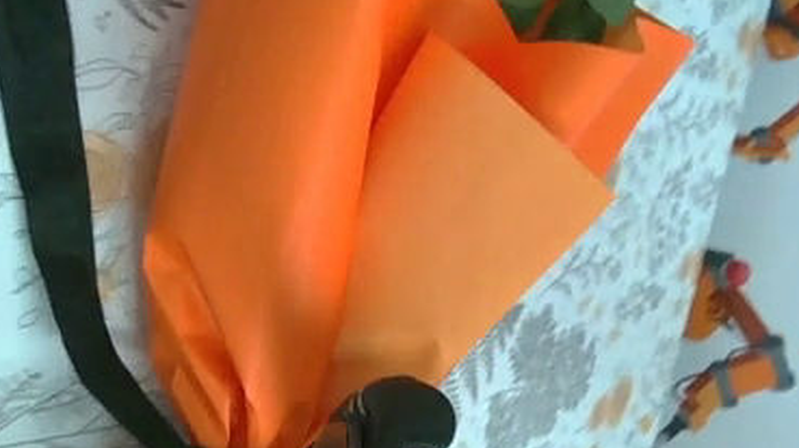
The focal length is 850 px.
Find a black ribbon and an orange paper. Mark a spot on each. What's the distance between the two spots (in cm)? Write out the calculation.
Black ribbon: pixel (29, 143), depth: about 25.2 cm
Orange paper: pixel (302, 143), depth: about 24.1 cm
Difference in the image plane: about 8.2 cm
Depth difference = 25.2 - 24.1 = 1.1 cm
Total distance = sqrt(difference in the image plane^2 + depth difference^2) = sqrt(8.2^2 + 1.1^2) = 8.3 cm
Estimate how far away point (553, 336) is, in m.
0.576
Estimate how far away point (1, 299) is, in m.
0.260
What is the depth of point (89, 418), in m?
0.297
